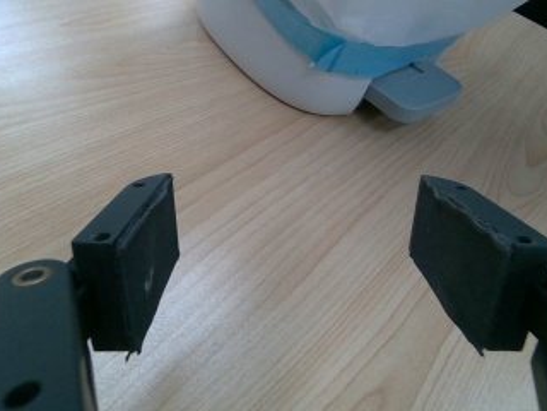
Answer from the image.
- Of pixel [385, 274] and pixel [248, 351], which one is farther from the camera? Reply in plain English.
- The more distant is pixel [385, 274].
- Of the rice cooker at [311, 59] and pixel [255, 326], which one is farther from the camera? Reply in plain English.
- The more distant is the rice cooker at [311, 59].
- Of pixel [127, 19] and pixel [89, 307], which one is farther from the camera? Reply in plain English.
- The more distant is pixel [127, 19].
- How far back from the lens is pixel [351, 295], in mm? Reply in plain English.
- Depth: 177 mm.
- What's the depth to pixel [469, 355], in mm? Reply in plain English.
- Looks like 171 mm.
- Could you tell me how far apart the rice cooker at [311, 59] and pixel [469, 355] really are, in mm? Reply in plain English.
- I get 174 mm.
